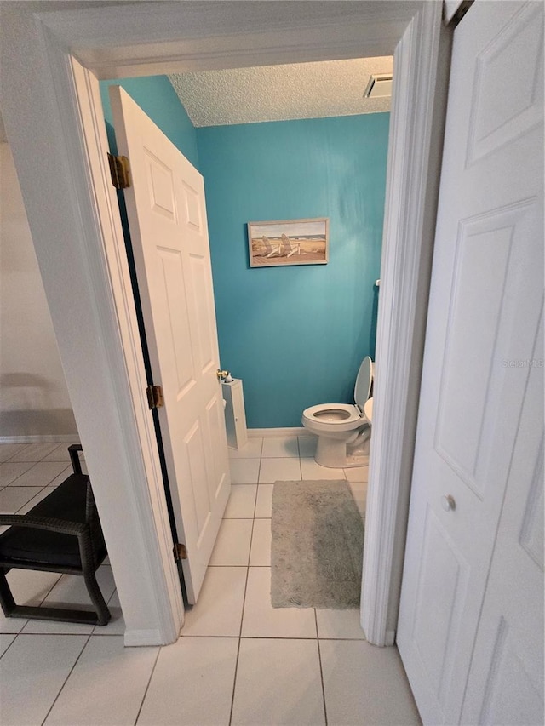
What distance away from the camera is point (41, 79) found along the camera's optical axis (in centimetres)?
71

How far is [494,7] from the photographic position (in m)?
0.55

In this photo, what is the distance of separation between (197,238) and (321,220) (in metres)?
1.21

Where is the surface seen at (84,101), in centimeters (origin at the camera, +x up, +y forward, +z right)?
(68, 74, -49)

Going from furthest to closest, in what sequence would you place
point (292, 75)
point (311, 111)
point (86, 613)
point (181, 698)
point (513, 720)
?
point (311, 111), point (292, 75), point (86, 613), point (181, 698), point (513, 720)

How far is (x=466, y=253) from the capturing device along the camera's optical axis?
0.66 metres

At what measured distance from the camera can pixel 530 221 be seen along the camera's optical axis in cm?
50

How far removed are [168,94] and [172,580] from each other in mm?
2449

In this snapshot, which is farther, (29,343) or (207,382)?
(29,343)

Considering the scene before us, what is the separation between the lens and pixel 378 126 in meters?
2.11

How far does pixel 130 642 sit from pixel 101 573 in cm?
48

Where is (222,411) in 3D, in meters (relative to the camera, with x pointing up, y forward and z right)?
(-0.32, 1.87, -0.33)

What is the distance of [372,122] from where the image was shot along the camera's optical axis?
6.91 feet

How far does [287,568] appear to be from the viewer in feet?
4.89

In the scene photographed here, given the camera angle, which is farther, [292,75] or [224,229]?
[224,229]

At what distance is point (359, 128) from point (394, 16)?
1.76 m

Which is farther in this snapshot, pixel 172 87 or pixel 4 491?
pixel 4 491

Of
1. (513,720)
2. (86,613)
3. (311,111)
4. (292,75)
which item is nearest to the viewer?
(513,720)

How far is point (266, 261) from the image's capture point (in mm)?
2373

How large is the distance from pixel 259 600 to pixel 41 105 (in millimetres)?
1951

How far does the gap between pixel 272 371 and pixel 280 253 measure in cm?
103

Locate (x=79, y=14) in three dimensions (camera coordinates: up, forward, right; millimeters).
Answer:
(818, 671, -452)

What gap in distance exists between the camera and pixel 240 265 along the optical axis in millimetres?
2414
